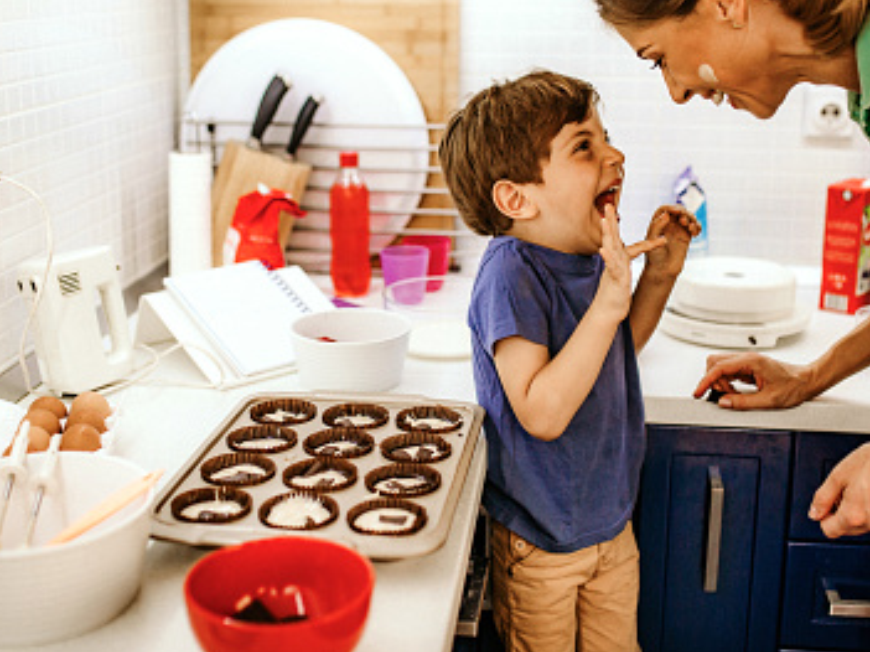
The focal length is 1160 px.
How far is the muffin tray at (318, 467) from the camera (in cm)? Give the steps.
Edges: (163, 487), (455, 510)
True span ≈ 30.8 cm
Apparent span = √((455 − 163)² + (510 − 487)²) = 293 px
Distance = focal length × true span / apparent span = 1160 × 30.8 / 293 = 121.9 cm
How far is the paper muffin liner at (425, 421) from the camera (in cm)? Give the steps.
Edges: (396, 417), (464, 420)
True span ≈ 8.1 cm
Apparent span = √((464 − 396)² + (420 − 417)²) = 68 px
Distance = focal length × true span / apparent span = 1160 × 8.1 / 68 = 138.2 cm
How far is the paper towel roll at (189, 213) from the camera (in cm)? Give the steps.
Edges: (189, 151), (189, 273)
True span ≈ 21.7 cm
Apparent span = 273 − 151 = 122 px
Distance = focal length × true span / apparent span = 1160 × 21.7 / 122 = 206.3 cm
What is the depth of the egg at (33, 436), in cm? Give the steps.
Edges: (3, 455), (52, 433)
True span ≈ 5.7 cm
Apparent span = √((52 − 3)² + (455 − 433)²) = 54 px
Distance = focal length × true span / apparent span = 1160 × 5.7 / 54 = 122.4 cm
